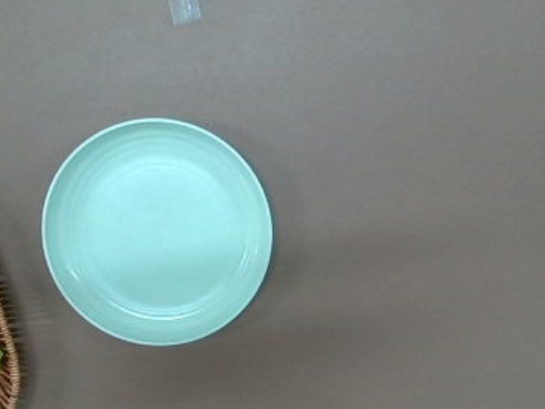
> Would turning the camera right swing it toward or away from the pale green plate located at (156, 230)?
away from
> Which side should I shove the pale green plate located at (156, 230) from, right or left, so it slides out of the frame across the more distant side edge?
left
